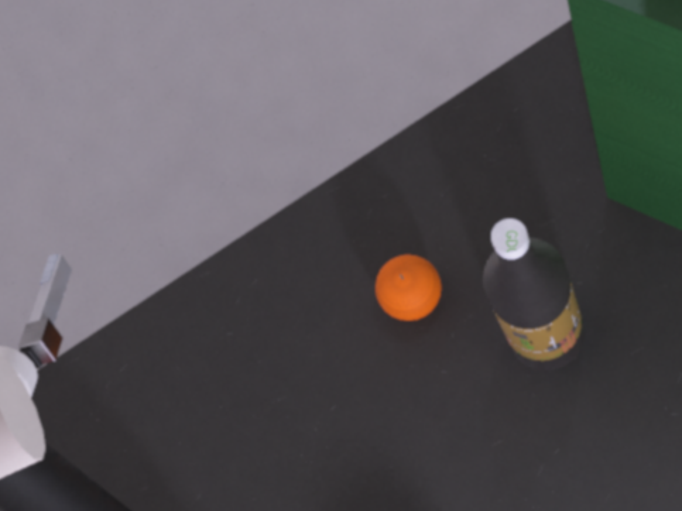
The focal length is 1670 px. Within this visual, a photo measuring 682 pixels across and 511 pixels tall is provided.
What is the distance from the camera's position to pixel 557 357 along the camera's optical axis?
1.62 metres

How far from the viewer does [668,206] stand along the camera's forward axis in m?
1.62

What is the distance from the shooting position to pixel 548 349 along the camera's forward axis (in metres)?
1.58

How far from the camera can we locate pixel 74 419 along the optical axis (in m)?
1.75

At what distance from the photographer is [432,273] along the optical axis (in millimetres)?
1666

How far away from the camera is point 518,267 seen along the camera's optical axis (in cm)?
142.2

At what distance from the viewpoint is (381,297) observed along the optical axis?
1.67m

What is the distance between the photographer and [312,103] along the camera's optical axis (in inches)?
107.54

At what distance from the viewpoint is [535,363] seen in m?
1.63

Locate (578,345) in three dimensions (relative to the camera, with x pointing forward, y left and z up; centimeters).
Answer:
(163.5, -23.2, -8.8)
